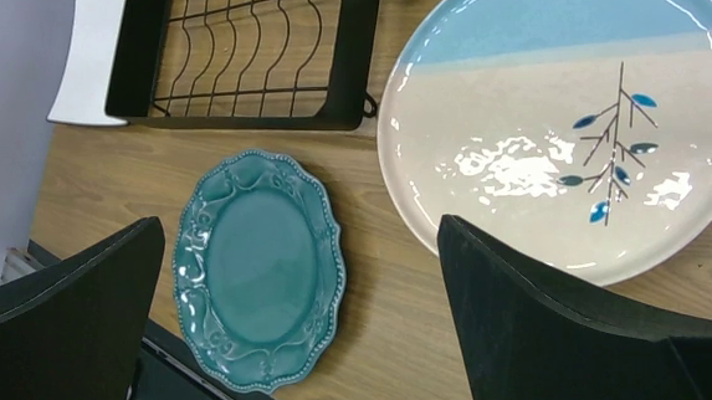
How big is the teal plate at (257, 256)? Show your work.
True span ≈ 19.6 cm
Opposite edges: (259, 150), (259, 389)
Span in pixels = 389 - 150 = 239 px
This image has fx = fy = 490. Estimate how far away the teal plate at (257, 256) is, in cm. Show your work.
Distance from the camera = focal length × true span / span in pixels = 490 × 19.6 / 239 = 40.2 cm
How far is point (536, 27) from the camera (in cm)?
30.8
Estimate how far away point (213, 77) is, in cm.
48.6
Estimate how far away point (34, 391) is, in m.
0.081
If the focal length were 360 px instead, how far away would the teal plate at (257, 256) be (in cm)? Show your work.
Distance from the camera = focal length × true span / span in pixels = 360 × 19.6 / 239 = 29.5 cm
